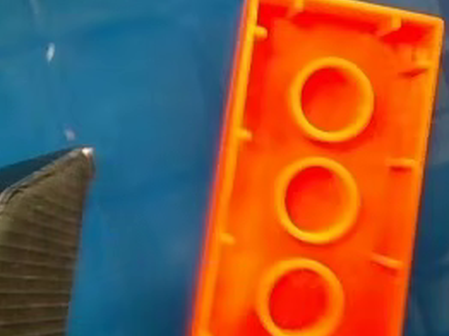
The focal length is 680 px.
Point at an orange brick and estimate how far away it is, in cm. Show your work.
Location: (312, 208)
Edge pixels: (214, 188), (416, 220)
Span in the image = sqrt((416 - 214)^2 + (220 - 188)^2) = 205 px
Real span: about 3.3 cm
Distance from the camera = focal length * real span / span in the image = 680 * 3.3 / 205 = 10.9 cm
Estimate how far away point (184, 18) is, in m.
0.124
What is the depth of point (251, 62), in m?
0.112
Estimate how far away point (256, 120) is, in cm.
11.2
